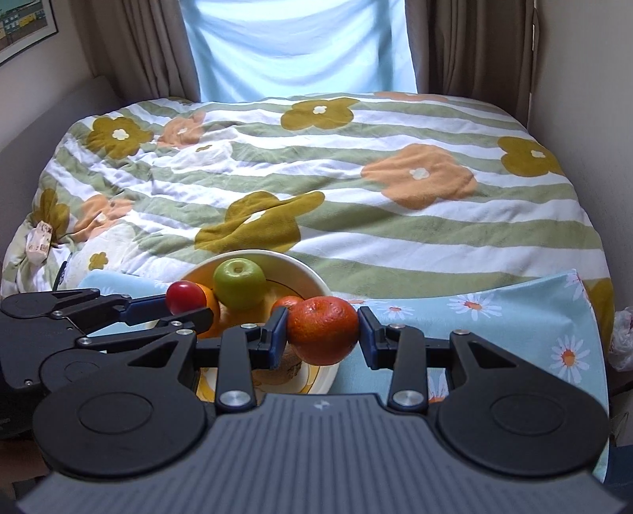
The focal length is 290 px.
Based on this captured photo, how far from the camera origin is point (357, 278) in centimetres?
52.7

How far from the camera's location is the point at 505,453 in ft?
0.113

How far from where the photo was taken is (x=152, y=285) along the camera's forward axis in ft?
1.115

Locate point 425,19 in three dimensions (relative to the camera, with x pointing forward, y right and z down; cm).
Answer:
(89.8, 43.7, -92.4)

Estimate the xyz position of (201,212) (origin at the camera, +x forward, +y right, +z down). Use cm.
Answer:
(72.7, -31.1, -7.9)

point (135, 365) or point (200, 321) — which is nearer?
point (135, 365)

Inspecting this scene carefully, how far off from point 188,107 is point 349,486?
153.8 centimetres

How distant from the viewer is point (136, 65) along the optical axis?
1109mm

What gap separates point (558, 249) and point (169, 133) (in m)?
1.378

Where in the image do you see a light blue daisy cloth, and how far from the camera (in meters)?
(495, 312), 0.260 meters

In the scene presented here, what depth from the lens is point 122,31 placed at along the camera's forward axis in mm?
944

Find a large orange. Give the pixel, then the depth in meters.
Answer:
(323,330), 0.116 meters

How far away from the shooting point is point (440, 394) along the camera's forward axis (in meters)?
0.208

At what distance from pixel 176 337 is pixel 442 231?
568 millimetres

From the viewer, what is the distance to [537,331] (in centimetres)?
23.0

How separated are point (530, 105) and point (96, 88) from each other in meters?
2.146

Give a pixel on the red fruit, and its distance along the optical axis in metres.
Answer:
[185,297], 0.251 metres

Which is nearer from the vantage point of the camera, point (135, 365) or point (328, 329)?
point (135, 365)

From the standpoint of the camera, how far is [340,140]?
0.840 meters

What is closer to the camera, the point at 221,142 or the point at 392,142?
the point at 392,142
